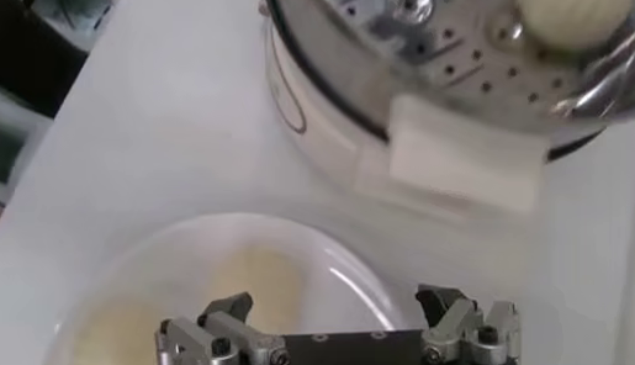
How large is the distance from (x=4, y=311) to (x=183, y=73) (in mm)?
263

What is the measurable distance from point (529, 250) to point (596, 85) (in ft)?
0.666

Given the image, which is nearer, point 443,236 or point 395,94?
point 395,94

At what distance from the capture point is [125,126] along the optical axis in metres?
0.384

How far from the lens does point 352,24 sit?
0.204 meters

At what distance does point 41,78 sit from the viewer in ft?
2.623

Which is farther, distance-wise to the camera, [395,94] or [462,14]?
[462,14]

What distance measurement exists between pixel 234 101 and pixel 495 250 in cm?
30.7

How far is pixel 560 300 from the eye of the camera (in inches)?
16.39

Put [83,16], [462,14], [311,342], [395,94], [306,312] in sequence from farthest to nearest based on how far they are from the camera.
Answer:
1. [83,16]
2. [306,312]
3. [462,14]
4. [395,94]
5. [311,342]

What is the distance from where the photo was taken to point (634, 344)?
0.415 m

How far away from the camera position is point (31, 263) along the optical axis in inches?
13.39

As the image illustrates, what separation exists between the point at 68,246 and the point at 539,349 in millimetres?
458

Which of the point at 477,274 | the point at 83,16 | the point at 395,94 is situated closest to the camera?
the point at 395,94

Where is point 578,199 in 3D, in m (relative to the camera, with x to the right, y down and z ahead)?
(0.291, 0.019, 0.451)

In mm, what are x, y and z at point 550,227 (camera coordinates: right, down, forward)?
(252, 49, 436)

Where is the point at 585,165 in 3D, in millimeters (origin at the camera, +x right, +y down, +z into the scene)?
(305, -19, 464)

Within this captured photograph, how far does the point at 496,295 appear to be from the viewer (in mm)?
406

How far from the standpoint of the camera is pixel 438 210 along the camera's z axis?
28.5cm

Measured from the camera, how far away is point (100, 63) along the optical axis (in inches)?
15.53

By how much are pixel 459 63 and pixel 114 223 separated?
0.314 m

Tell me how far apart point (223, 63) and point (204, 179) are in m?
0.123

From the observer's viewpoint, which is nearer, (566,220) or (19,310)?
(19,310)
